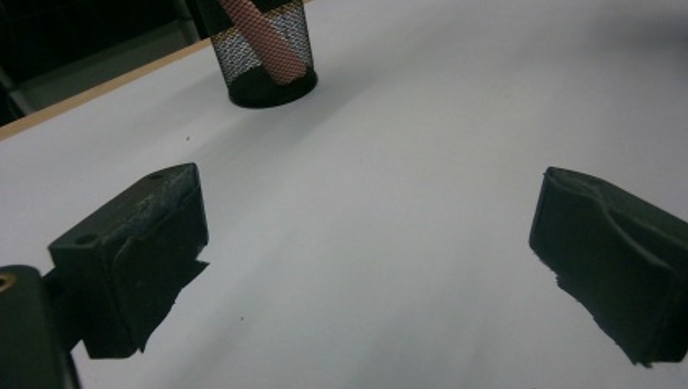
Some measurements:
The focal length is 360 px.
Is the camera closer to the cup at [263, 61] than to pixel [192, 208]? nope
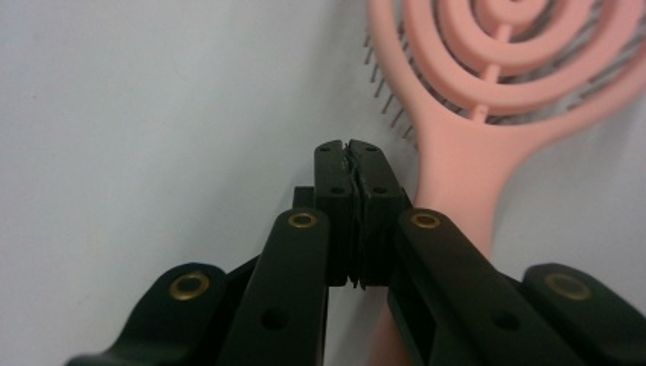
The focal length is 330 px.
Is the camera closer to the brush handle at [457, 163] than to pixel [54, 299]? yep
